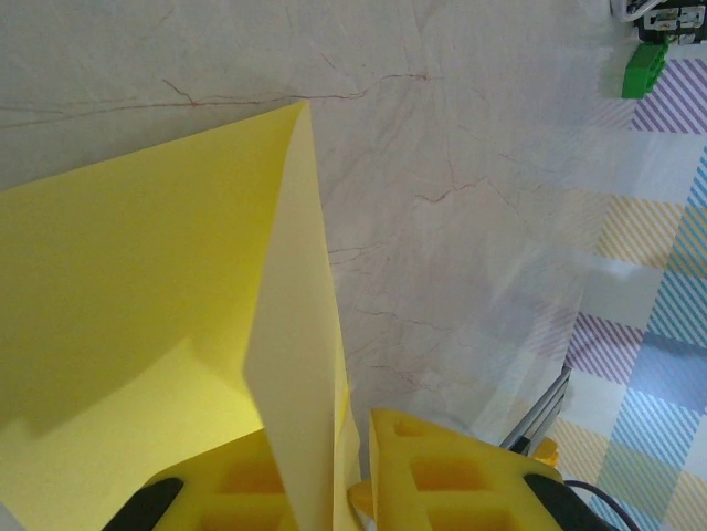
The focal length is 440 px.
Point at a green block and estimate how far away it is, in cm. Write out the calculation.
Pixel: (644, 69)
Edges: (627, 62), (657, 77)
Span in pixels = √((657 − 627)² + (77 − 62)²) = 34 px
Actual span ≈ 3.2 cm
Distance = focal length × actual span ÷ span in pixels = 440 × 3.2 ÷ 34 = 41.4 cm
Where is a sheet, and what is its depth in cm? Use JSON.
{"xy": [133, 309], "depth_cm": 9.5}
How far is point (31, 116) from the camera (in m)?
0.073
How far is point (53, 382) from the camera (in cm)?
8.7
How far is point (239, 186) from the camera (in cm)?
10.7
